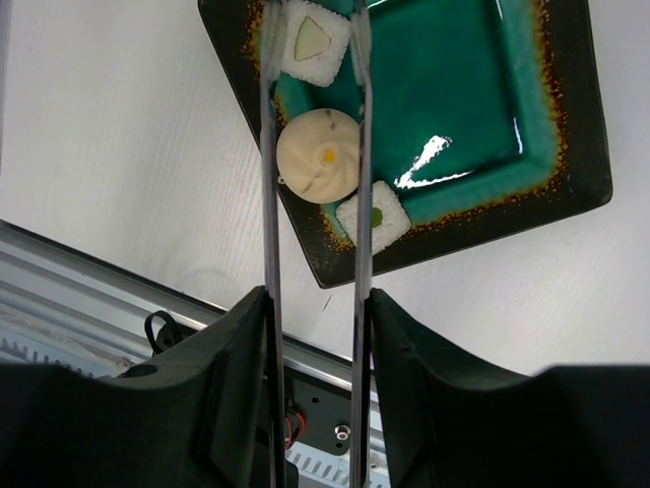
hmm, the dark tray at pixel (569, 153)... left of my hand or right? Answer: Right, I think.
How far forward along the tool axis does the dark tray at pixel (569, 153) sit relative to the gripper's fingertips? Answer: 126 millimeters ahead.
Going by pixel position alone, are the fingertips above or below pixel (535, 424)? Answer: In the frame, the fingertips are above pixel (535, 424).
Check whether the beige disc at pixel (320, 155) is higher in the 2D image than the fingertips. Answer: Yes.
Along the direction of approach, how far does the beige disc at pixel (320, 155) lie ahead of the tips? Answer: Close to 112 millimeters.
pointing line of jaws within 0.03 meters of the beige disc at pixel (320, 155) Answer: yes
